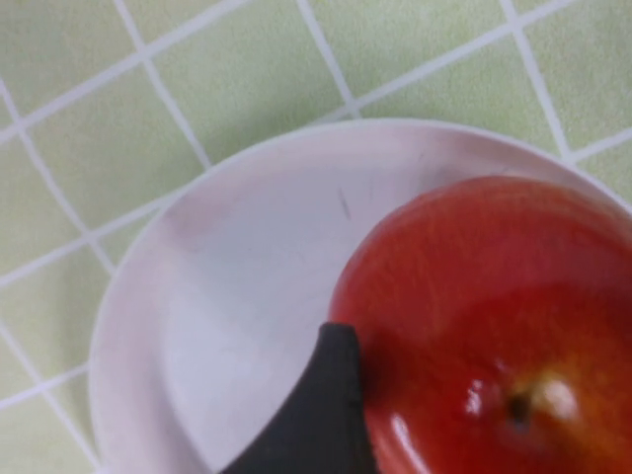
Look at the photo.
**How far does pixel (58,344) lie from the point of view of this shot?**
~21.6 centimeters

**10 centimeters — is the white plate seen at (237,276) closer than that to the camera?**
nope

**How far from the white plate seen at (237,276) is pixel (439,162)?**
~7.3 centimeters

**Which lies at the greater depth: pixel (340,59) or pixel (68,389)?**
pixel (68,389)

